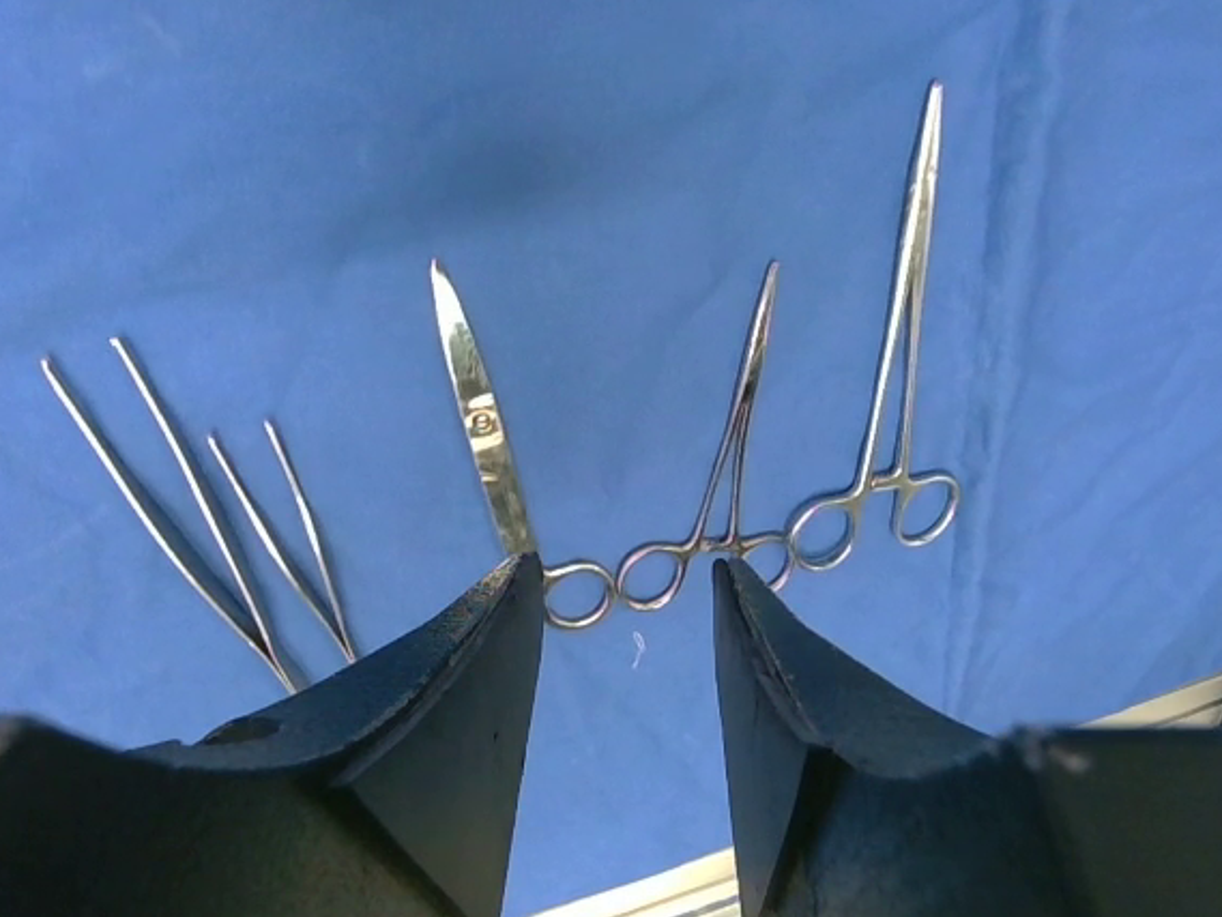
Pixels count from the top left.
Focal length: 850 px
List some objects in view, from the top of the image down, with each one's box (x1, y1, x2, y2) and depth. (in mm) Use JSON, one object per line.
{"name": "silver surgical scissors", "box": [786, 82, 960, 571], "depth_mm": 255}
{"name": "silver surgical scissors", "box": [430, 260, 616, 629], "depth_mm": 241}

